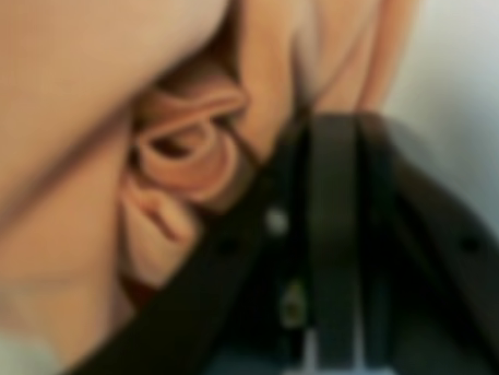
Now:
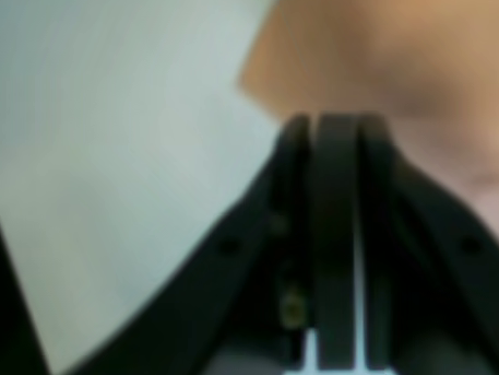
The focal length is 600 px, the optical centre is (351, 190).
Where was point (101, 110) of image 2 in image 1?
out of view
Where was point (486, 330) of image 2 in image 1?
on the gripper
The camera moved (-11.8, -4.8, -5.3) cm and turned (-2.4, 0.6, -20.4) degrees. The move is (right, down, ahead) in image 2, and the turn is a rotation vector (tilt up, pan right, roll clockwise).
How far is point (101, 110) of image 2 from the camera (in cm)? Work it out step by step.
Match in image 1: out of view, so can't triangulate
Depth ≈ 28.0 cm
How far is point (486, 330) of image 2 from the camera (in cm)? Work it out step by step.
Match in image 1: it moves with the camera, so can't triangulate
Depth ≈ 6.8 cm
